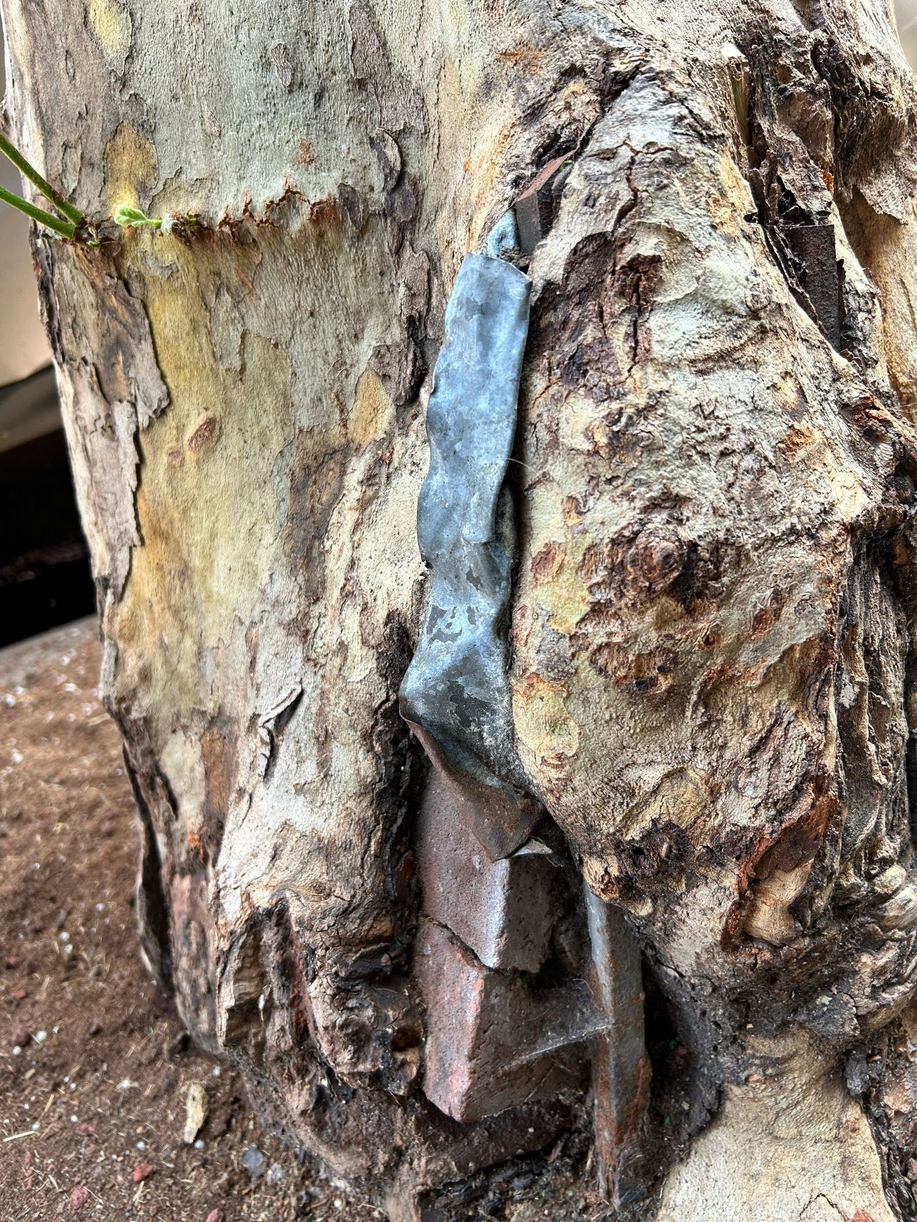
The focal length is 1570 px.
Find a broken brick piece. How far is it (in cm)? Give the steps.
Pixel: (484, 887)
Endpoints: (420, 804), (543, 960)
Size in pixels = √((543 - 420)² + (960 - 804)²) = 199 px
Real size ≈ 11.1 cm
Distance from the camera = focal length · real size / size in pixels = 1570 · 11.1 / 199 = 87.6 cm
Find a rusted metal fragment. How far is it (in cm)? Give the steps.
Pixel: (474, 558)
Endpoints: (474, 255), (484, 847)
Size in pixels = √((484 - 474)² + (847 - 255)²) = 592 px
Real size ≈ 28.9 cm
Distance from the camera = focal length · real size / size in pixels = 1570 · 28.9 / 592 = 76.6 cm
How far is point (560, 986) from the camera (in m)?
0.90
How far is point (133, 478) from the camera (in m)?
1.01
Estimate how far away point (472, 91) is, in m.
0.79
